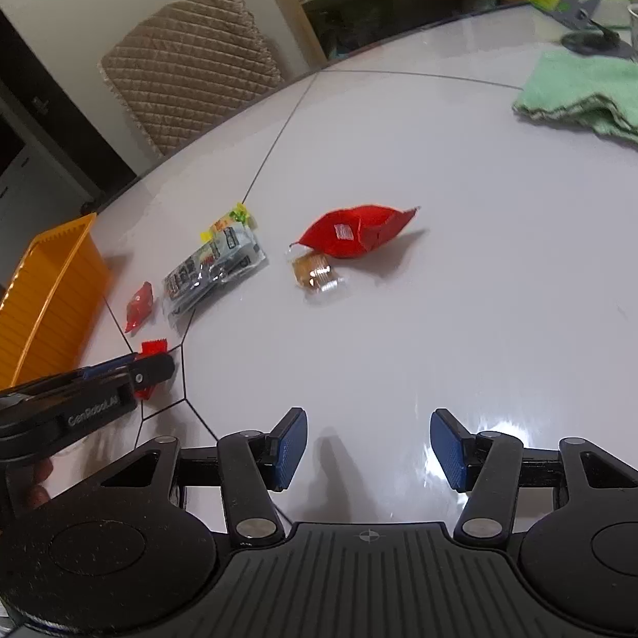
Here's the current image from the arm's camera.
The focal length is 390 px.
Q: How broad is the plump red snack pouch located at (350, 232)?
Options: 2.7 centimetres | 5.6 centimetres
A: 2.7 centimetres
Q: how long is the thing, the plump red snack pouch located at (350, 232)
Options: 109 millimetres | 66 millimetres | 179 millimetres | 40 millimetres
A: 66 millimetres
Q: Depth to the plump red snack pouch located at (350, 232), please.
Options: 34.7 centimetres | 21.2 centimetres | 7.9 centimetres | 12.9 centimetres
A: 21.2 centimetres
